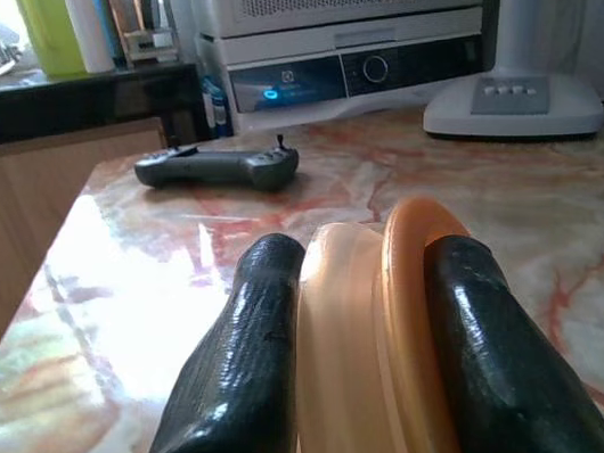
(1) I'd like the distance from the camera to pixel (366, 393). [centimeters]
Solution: That's 7.3 cm.
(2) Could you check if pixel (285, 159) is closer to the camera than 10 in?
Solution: No
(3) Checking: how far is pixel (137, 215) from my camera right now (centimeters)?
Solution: Depth: 53.1 cm.
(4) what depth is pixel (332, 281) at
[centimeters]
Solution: 8.8 cm.
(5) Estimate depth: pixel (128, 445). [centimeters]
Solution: It's 24.7 cm away.
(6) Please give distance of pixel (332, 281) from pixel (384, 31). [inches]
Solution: Roughly 35.5 in in a straight line.
